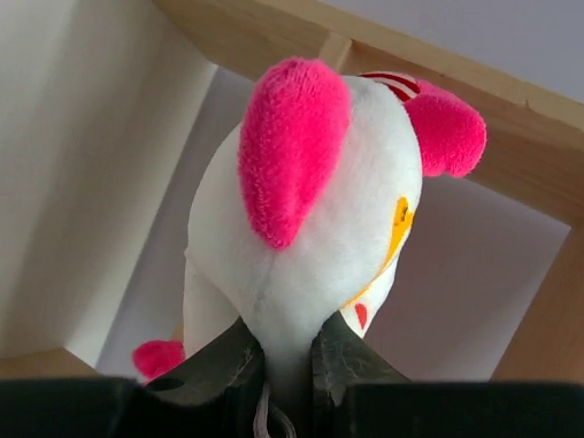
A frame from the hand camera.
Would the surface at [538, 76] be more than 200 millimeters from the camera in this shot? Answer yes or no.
yes
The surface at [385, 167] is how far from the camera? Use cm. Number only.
11.0
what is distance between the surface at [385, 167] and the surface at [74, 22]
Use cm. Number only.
34.5
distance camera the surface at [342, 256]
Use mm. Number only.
104
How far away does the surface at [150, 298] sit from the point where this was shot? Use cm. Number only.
59.4
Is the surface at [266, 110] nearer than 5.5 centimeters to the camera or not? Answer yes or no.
no
